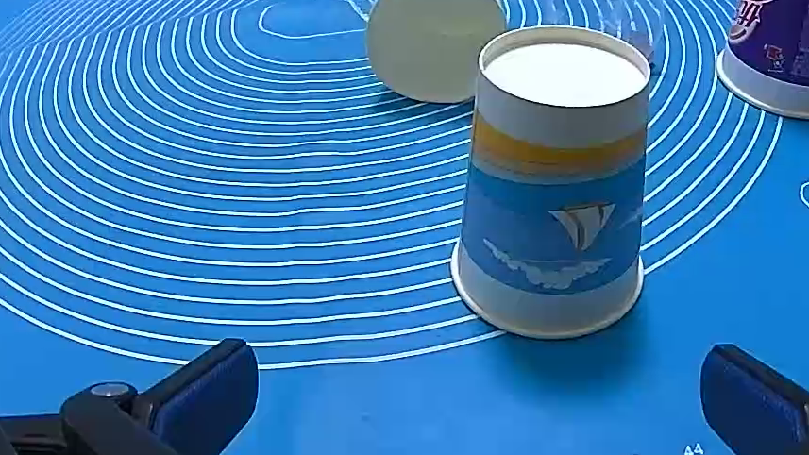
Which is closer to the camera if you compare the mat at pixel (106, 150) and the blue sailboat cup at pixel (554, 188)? The blue sailboat cup
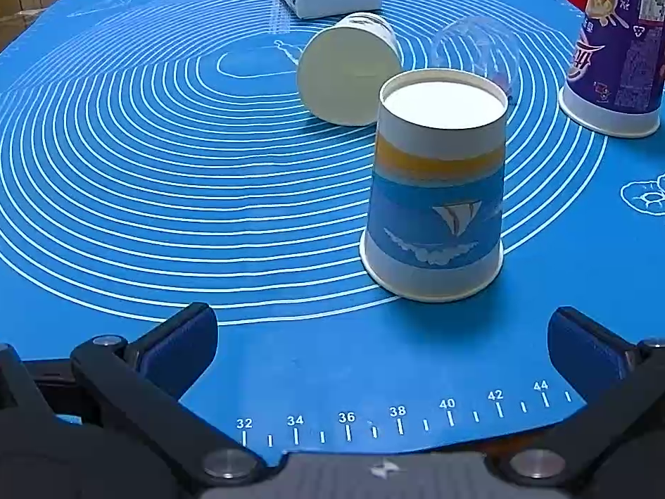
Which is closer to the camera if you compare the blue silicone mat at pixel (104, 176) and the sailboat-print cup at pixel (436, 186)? The sailboat-print cup
